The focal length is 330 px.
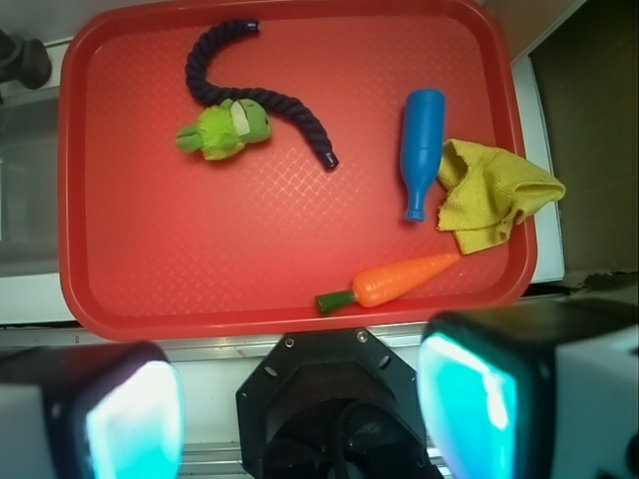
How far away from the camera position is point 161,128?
0.965 ft

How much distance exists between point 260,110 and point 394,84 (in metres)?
0.128

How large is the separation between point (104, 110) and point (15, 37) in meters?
0.114

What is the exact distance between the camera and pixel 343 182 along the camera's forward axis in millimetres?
299

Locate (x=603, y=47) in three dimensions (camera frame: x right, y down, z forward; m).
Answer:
(0.235, -0.158, 0.248)

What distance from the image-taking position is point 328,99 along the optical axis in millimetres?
304

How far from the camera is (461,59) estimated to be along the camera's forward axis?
0.315 metres

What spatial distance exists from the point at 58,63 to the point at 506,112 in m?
0.438

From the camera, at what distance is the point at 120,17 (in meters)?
0.281

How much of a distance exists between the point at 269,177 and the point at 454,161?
16.3 cm

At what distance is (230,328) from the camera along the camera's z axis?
0.886 ft

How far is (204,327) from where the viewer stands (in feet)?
0.883

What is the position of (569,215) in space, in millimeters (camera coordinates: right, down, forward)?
(235, -22, 304)

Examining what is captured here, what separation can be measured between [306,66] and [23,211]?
12.20 inches

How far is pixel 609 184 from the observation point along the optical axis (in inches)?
10.33

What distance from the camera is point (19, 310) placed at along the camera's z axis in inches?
11.28

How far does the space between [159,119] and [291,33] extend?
0.149m

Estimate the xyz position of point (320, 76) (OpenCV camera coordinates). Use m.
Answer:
(0.001, -0.151, 0.305)
